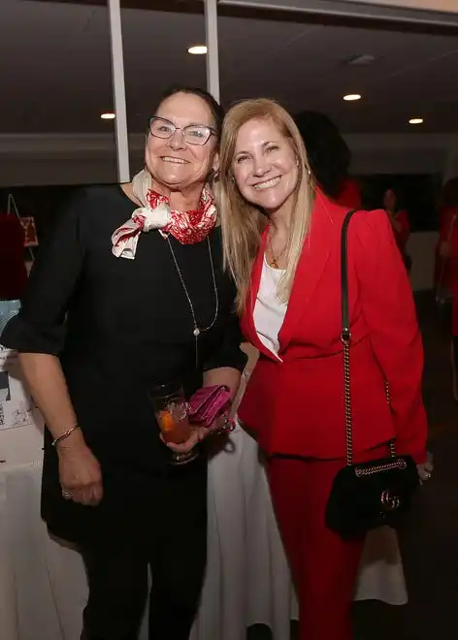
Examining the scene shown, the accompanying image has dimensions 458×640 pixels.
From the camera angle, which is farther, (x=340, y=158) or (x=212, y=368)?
(x=340, y=158)

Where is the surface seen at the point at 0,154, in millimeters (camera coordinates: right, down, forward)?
(-965, -699, 2502)

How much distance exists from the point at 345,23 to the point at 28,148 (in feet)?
4.86

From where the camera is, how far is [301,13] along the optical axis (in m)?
2.43

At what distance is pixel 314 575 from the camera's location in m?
1.42

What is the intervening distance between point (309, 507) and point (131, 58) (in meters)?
1.85

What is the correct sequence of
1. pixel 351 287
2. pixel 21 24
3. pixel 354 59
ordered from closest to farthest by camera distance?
pixel 351 287 → pixel 21 24 → pixel 354 59

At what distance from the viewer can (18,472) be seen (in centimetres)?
147

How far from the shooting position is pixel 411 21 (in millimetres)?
2617

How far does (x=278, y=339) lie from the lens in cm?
135

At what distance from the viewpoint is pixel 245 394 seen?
5.13 feet

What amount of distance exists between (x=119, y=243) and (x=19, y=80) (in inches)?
76.0

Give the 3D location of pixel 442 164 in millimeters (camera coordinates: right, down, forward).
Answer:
(1224, -891, 3389)

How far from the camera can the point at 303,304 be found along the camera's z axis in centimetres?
131

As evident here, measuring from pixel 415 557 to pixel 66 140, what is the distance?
2.22 meters

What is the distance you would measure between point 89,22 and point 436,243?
2.01m

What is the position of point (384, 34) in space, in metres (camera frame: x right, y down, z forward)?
(0.71, -1.31, 2.71)

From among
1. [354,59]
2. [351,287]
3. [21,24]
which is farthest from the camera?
[354,59]

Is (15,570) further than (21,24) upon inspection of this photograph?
No

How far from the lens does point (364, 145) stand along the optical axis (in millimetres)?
3174

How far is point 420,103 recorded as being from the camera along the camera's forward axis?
3.31 metres

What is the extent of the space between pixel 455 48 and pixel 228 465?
2.47m

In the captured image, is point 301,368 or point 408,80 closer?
point 301,368
